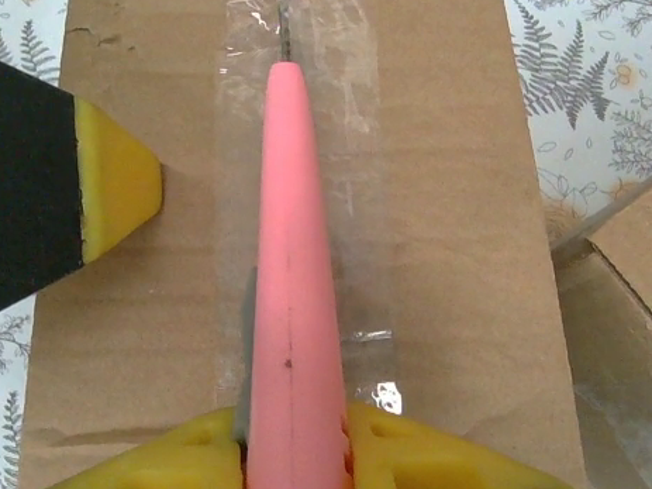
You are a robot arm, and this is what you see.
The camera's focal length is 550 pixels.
- depth at the surface at (x=300, y=309): 8.0 centimeters
- the pink-handled cutter at pixel (x=293, y=298) distance from lens: 8.0 centimeters
- the surface at (x=178, y=248) depth from viewpoint: 14.2 centimeters
- proximity winner the surface at (x=289, y=455) vs the surface at (x=385, y=205): the surface at (x=289, y=455)
